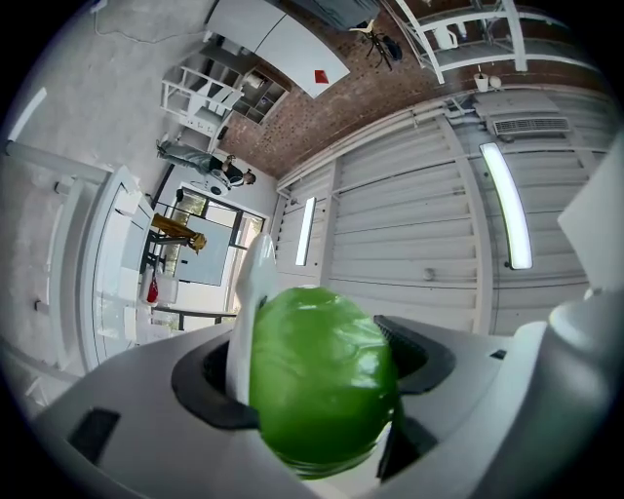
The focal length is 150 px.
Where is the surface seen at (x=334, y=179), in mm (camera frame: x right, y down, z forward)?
(351, -1234, 2410)

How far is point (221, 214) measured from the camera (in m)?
3.069

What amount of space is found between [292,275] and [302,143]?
261.4 cm

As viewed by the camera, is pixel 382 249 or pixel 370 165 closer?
pixel 382 249

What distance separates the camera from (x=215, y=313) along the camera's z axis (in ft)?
9.188

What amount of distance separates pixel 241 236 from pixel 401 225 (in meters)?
3.316

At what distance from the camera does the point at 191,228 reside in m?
2.120

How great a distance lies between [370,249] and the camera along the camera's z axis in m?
1.835

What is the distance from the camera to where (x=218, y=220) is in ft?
9.906

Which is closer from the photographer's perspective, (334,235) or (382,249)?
(382,249)

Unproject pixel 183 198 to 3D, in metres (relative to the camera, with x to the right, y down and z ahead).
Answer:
(-2.828, -1.128, 2.465)

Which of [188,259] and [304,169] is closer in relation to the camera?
[188,259]

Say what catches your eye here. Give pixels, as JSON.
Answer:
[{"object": "vegetable", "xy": [322, 375]}]

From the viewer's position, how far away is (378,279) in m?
1.669

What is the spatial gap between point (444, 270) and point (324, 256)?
4.904ft

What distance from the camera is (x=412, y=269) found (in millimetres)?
1417

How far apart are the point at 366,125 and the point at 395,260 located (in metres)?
2.196

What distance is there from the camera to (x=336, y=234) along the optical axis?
2298 mm
